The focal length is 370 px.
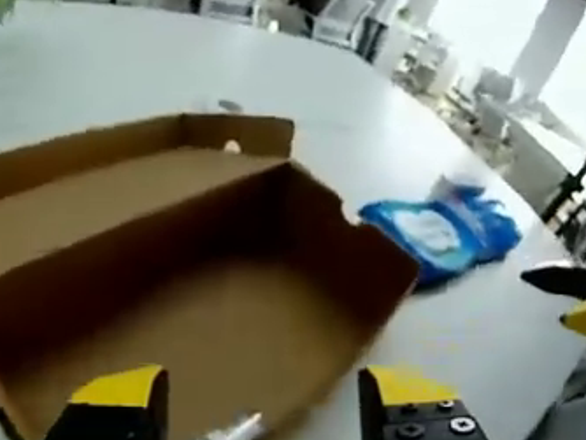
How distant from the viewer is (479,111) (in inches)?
135.98

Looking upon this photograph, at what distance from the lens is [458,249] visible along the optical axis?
0.435m

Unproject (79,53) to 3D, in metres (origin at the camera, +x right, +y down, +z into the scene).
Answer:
(-0.374, -0.295, 0.531)

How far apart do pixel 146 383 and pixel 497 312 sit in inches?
18.27

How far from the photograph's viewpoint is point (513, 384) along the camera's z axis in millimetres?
342

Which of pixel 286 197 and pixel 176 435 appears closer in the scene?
pixel 176 435

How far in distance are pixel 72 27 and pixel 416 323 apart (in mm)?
828

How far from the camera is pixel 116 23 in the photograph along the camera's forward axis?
0.695 m

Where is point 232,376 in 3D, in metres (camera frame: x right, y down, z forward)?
(-0.042, 0.114, 0.251)

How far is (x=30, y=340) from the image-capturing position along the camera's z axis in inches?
7.36

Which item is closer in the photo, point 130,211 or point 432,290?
point 130,211

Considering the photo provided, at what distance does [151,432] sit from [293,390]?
20.1 centimetres

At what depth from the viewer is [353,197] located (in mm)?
496

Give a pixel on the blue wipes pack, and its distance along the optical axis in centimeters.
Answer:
(439,234), 44.1 centimeters

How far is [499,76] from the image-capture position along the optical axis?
12.147 ft

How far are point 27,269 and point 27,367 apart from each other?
8.3 centimetres

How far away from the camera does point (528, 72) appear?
13.032ft

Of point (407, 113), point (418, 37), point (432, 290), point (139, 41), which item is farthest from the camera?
point (418, 37)
